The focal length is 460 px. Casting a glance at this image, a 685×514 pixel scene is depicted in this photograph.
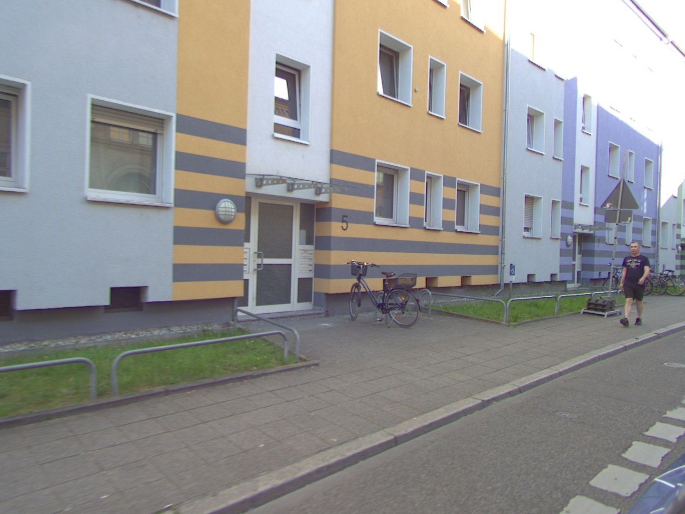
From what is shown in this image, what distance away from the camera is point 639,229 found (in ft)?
74.9

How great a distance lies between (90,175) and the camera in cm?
633

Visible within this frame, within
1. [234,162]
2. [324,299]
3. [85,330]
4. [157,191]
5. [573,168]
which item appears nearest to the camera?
[85,330]

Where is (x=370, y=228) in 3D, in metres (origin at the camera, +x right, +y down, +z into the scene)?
(0.59, -0.60, 10.20)

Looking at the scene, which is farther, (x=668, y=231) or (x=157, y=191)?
(x=668, y=231)

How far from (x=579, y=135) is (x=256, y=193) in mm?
14605

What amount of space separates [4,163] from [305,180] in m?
4.91

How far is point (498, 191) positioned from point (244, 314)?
30.5 ft

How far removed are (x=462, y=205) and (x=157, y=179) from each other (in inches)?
369

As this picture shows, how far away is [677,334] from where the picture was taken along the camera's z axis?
33.4 feet

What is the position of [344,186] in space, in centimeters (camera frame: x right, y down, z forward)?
(3, -126, 868)

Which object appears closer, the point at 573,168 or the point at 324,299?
the point at 324,299

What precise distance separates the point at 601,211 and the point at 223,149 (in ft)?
56.7

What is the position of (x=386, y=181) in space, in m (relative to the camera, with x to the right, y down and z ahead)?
(1.05, -1.79, 11.53)

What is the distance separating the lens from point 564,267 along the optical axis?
17559mm

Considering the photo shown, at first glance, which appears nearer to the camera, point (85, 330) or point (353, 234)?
point (85, 330)

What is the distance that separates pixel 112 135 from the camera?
6.57 meters

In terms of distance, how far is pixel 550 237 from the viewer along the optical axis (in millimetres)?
16758

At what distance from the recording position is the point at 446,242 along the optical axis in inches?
486

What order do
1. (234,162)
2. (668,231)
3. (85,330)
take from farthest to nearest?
(668,231) > (234,162) > (85,330)

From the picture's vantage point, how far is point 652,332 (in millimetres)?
9692

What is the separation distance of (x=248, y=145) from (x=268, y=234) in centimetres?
169

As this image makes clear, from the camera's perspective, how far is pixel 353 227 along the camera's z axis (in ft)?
32.1
